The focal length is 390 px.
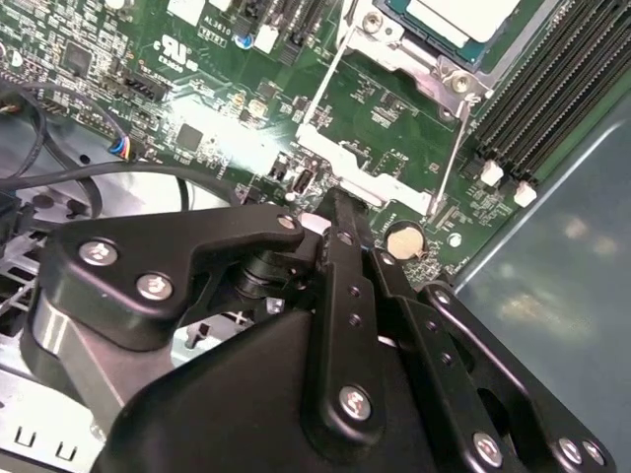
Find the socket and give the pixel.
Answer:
(434, 61)

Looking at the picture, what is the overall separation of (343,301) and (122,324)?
44 mm

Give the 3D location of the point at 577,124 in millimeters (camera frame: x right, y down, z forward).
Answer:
(122, -51, 178)

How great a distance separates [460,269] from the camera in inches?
8.76

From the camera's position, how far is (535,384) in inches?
3.82

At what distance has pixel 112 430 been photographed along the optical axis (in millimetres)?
53

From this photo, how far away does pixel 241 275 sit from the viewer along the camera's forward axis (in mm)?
110

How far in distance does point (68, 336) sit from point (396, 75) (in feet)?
0.531

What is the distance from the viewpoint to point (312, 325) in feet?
0.277

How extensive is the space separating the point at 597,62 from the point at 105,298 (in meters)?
0.206

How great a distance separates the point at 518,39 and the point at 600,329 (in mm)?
131

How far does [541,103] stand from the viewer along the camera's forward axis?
0.576ft

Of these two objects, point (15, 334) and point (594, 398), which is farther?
point (594, 398)

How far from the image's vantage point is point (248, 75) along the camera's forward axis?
0.178 metres

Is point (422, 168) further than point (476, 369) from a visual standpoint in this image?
Yes

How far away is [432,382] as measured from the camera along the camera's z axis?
7.7 centimetres

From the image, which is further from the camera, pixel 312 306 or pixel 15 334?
pixel 15 334

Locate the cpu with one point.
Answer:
(462, 18)

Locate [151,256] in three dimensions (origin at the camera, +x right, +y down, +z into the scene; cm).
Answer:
(-3.1, 0.4, 7.5)
